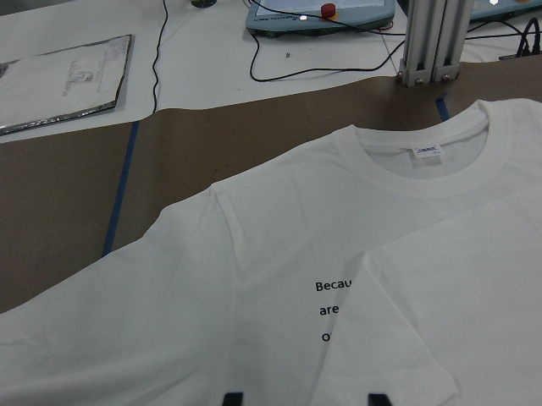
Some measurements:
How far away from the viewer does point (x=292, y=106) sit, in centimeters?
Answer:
The camera's distance to point (x=292, y=106) comes out to 51.9 cm.
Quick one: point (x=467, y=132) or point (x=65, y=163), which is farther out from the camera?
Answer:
Depth comparison of point (x=65, y=163) and point (x=467, y=132): the farther is point (x=65, y=163).
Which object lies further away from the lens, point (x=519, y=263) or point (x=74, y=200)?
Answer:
Between point (x=519, y=263) and point (x=74, y=200), the object deeper in the scene is point (x=74, y=200).
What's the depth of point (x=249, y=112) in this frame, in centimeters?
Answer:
Point (x=249, y=112) lies at roughly 52.8 cm from the camera.
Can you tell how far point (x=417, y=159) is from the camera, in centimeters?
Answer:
By my estimate, point (x=417, y=159) is 43.3 cm from the camera.
